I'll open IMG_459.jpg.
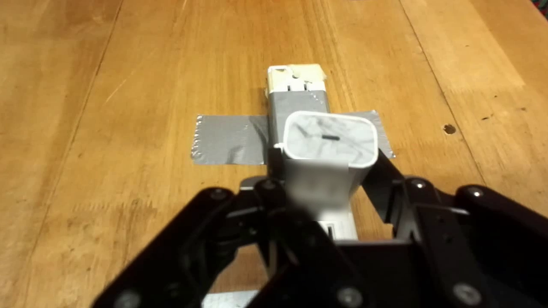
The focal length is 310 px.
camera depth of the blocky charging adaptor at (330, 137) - 0.146 metres.
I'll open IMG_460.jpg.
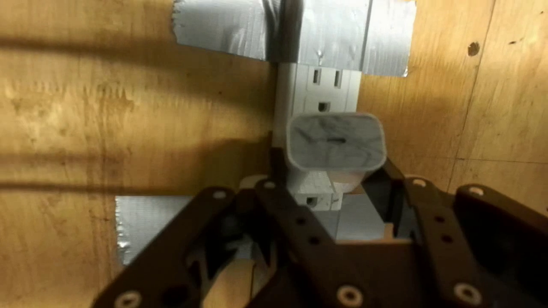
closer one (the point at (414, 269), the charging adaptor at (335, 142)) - The point at (414, 269).
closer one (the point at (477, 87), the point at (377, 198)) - The point at (377, 198).
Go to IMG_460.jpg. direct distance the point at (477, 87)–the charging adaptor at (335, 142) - 0.161 metres.
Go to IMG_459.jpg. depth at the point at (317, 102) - 0.231 metres.
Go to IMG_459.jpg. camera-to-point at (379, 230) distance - 0.207 metres.
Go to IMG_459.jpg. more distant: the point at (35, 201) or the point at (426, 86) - The point at (426, 86).
